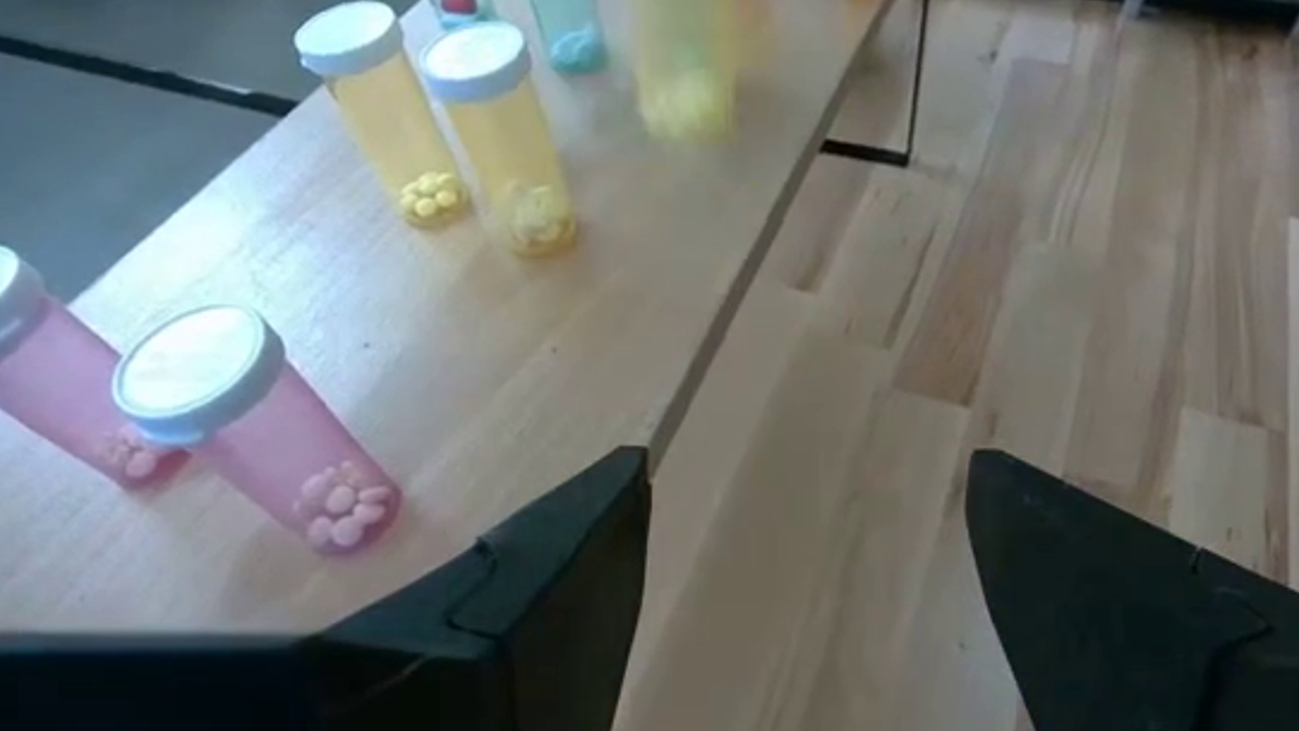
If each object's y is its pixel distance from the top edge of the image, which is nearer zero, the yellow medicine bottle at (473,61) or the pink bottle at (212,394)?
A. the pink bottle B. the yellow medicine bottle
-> B. the yellow medicine bottle
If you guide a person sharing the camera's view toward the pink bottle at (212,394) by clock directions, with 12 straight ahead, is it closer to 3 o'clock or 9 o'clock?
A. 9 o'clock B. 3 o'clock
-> A. 9 o'clock
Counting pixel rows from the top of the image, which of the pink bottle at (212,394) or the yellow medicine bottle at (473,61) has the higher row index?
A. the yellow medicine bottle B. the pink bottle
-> B. the pink bottle
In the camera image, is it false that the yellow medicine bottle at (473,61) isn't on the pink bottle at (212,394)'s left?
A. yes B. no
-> B. no
